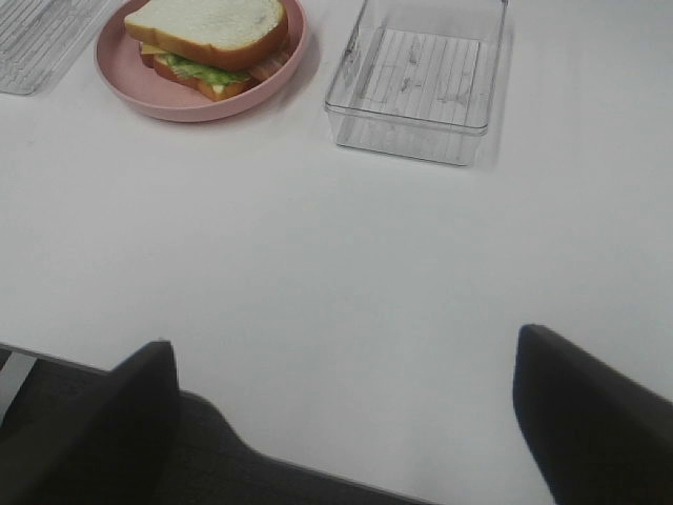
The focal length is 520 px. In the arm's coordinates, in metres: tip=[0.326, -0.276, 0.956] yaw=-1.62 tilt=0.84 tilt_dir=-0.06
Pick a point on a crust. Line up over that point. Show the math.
Crust: at (242, 58)
Spot straight below the gripper: (322, 455)
Offset right in the picture ≈ -0.074 m
Offset up in the picture ≈ 0.325 m
Picture right, in the arm's axes = (cos(yaw), sin(yaw)) = (cos(-1.62), sin(-1.62)) = (-0.049, -0.999)
Picture up, in the arm's axes = (-sin(yaw), cos(yaw)) = (0.999, -0.049)
Move = offset right × picture right + offset up × picture up = -0.074 × (-0.049, -0.999) + 0.325 × (0.999, -0.049) = (0.328, 0.058) m
New position = tip + move = (0.326, -0.276) + (0.328, 0.058) = (0.654, -0.218) m
Distance to move = √(0.328² + 0.058²) = 0.333 m
Lined up already (within 0.02 m)? 0.333 ≥ 0.02, so no
